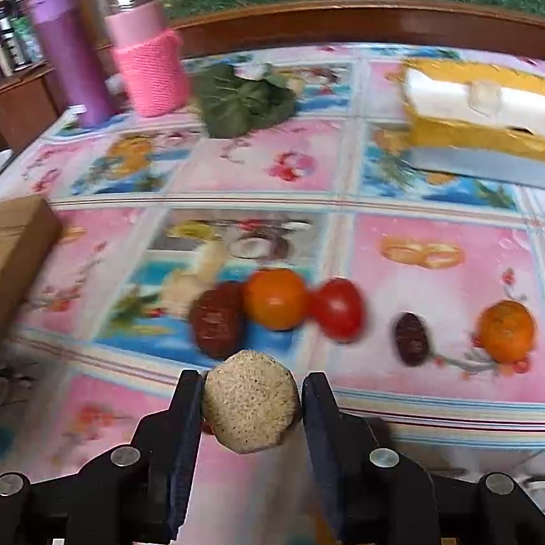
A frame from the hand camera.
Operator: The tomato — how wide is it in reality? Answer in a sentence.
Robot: I'd say 28 millimetres.
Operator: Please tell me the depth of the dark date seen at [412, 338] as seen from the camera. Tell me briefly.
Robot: Estimated at 175 millimetres.
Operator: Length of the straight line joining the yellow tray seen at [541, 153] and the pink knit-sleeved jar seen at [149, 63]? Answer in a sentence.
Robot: My estimate is 411 millimetres.
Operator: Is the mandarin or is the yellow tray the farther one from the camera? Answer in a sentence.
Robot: It's the yellow tray.
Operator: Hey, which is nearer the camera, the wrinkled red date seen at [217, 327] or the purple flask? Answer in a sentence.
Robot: That would be the wrinkled red date.
